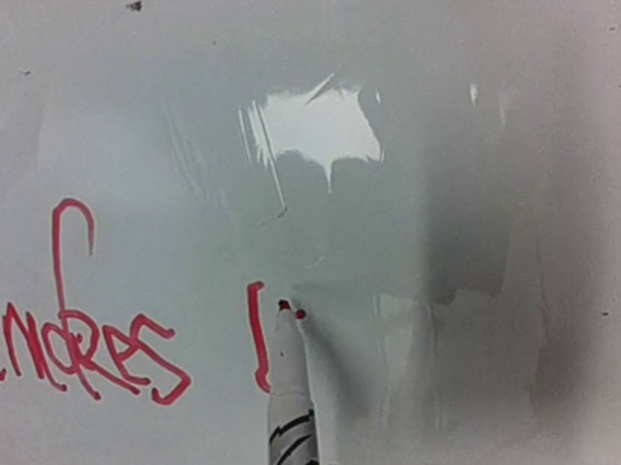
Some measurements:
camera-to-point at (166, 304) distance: 6 inches.
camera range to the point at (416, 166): 5 inches.
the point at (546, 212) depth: 5 inches.
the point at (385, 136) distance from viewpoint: 5 inches.
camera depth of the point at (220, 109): 5 inches.
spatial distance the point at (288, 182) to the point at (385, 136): 1 inch.
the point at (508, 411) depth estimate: 6 inches.
